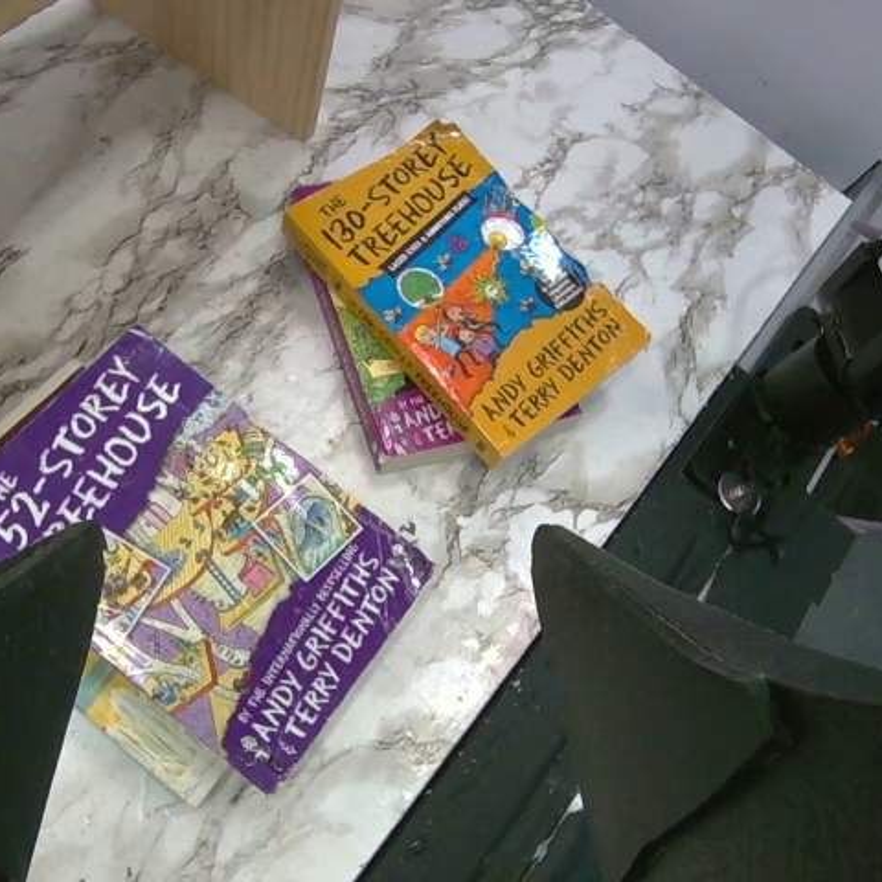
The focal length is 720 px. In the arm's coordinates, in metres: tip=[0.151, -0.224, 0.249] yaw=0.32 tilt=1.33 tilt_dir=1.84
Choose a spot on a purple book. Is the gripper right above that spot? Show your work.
Purple book: at (256, 588)
Going straight down, the gripper lands at: (250, 677)
Offset right in the picture: about 0.001 m
Offset up in the picture: about 0.040 m
Picture right, in the arm's axes = (cos(yaw), sin(yaw)) = (cos(0.32), sin(0.32)) = (0.949, 0.315)
Picture up, in the arm's axes = (-sin(yaw), cos(yaw)) = (-0.315, 0.949)
Move = offset right * picture right + offset up * picture up = 0.001 * (0.949, 0.315) + 0.040 * (-0.315, 0.949) = (-0.012, 0.038) m
New position = tip + move = (0.151, -0.224) + (-0.012, 0.038) = (0.139, -0.186) m
Length of the move = sqrt((-0.012)^2 + 0.038^2) = 0.040 m
Lined up (within 0.02 m)? 0.040 >= 0.02, so no
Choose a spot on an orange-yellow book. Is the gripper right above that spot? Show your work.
Orange-yellow book: at (456, 274)
Going straight down, the gripper lands at: (250, 677)
Offset right in the picture: about 0.111 m
Offset up in the picture: about 0.235 m
Picture right, in the arm's axes = (cos(yaw), sin(yaw)) = (cos(0.32), sin(0.32)) = (0.949, 0.315)
Picture up, in the arm's axes = (-sin(yaw), cos(yaw)) = (-0.315, 0.949)
Move = offset right * picture right + offset up * picture up = 0.111 * (0.949, 0.315) + 0.235 * (-0.315, 0.949) = (0.031, 0.258) m
New position = tip + move = (0.151, -0.224) + (0.031, 0.258) = (0.182, 0.034) m
Length of the move = sqrt(0.031^2 + 0.258^2) = 0.260 m
Lined up (within 0.02 m)? 0.260 >= 0.02, so no
